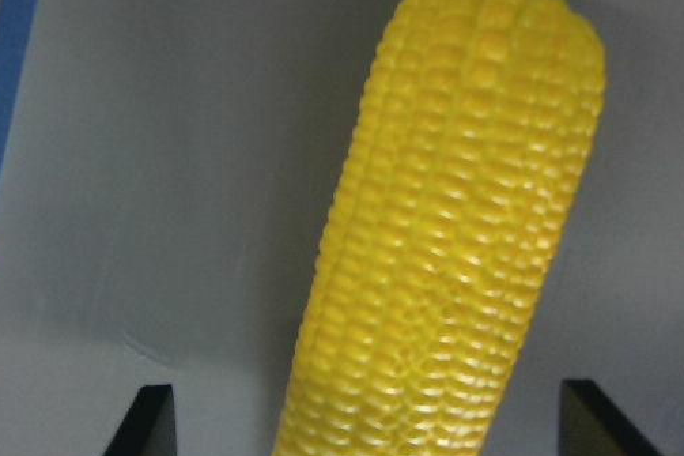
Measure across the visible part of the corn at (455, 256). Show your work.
Real size ≈ 4.8 cm
Edges: (328, 220), (541, 281)
Apparent size = √((541 − 328)² + (281 − 220)²) = 222 px
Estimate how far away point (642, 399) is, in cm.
17.2
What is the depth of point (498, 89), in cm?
12.3
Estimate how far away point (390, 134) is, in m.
0.132
